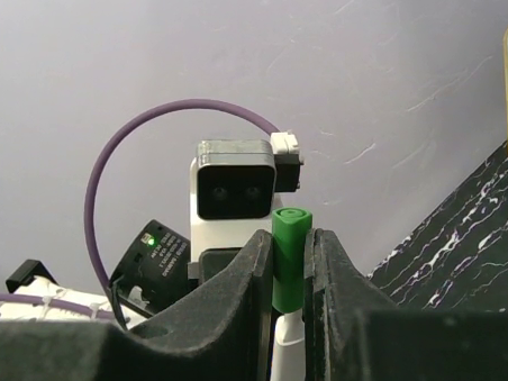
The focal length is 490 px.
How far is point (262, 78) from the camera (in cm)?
71.0
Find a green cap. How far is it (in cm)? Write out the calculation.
Position in the image: (289, 217)
Opposite edges: (292, 208), (292, 311)
Size in pixels = 311 − 208 = 103 px
Physical size ≈ 3.1 cm
Depth = focal length × physical size ÷ size in pixels = 490 × 3.1 ÷ 103 = 14.7 cm
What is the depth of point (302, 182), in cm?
75.9
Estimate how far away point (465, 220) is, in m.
0.700
